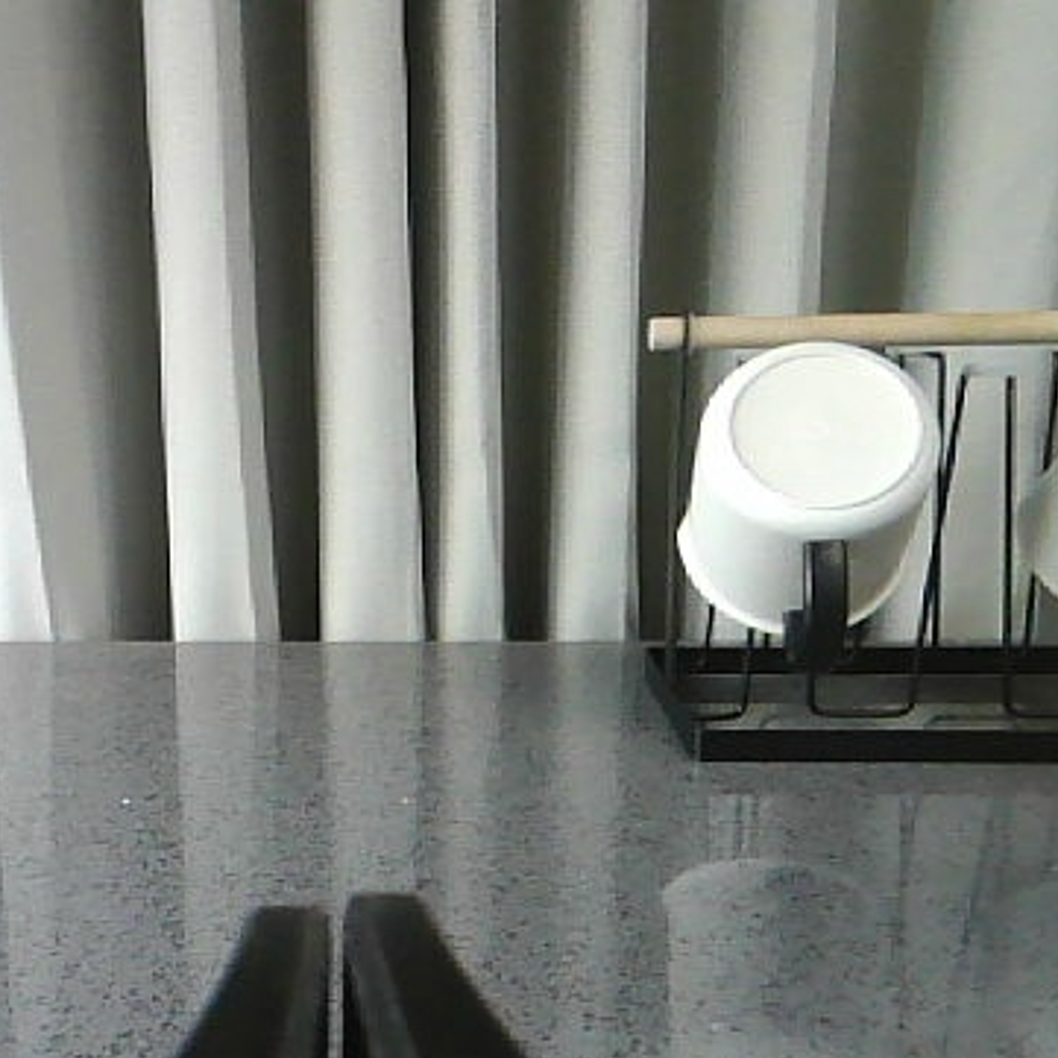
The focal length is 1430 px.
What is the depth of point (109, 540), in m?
0.803
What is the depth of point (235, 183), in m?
0.726
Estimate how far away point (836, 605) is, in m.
0.546
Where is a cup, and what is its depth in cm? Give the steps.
Position in the image: (819, 441)
Edges: (755, 629), (852, 346)
Size in the image = √((852 − 755)² + (629 − 346)²) = 299 px
Physical size ≈ 11.8 cm
Distance = focal length × physical size ÷ size in the image = 1430 × 11.8 ÷ 299 = 56.4 cm
